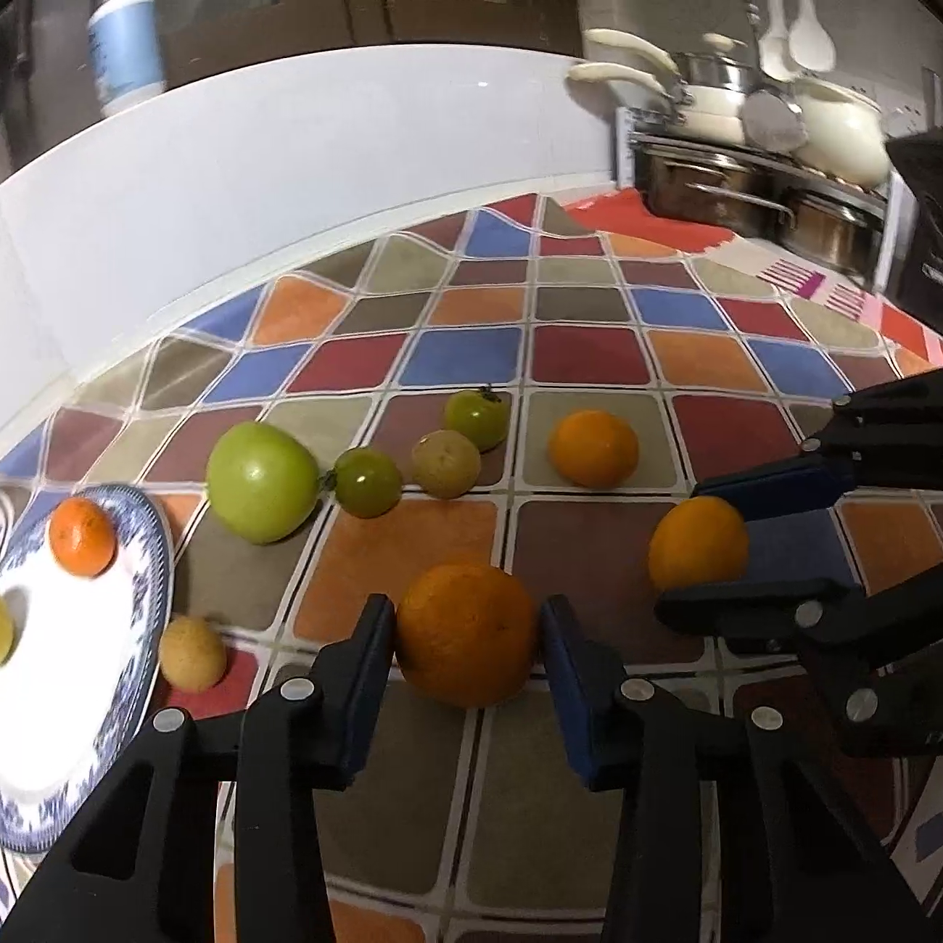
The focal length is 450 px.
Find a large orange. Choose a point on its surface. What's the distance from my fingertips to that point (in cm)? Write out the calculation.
Where the fingertips would meet: at (465, 608), depth ~ 13.1 cm
Large orange: at (465, 640), depth ~ 10.3 cm
Forward = object depth - fingertip depth = 10.3 - 13.1 = -2.8 cm
Right of the fingertips ~ 0.0 cm
Down from the fingertips ~ 0.1 cm
Total distance = sqrt(forward**2 + right**2 + down**2) = sqrt((-2.8)**2 + 0.0**2 + 0.1**2) = 2.8 cm
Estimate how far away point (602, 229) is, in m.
0.43
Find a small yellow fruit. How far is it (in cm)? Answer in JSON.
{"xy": [191, 653], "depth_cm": 12.3}
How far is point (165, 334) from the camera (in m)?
0.28
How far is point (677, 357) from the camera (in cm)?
23.9
